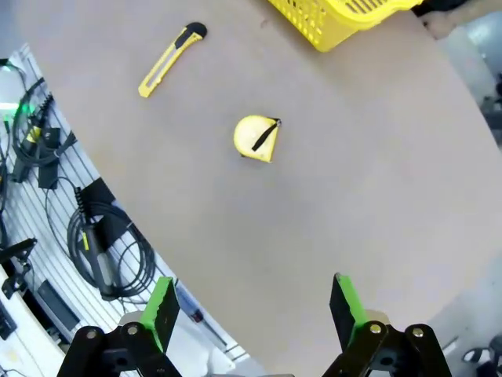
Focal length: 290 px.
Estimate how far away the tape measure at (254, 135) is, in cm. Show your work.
Real size ≈ 6.0 cm
Endpoints: (249, 157), (260, 115)
Size in the image = √((260 − 249)² + (157 − 115)²) = 43 px
Depth = focal length × real size ÷ size in the image = 290 × 6.0 ÷ 43 = 40.5 cm
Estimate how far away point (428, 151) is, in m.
0.392
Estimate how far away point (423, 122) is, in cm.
38.7
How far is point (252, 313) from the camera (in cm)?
44.1
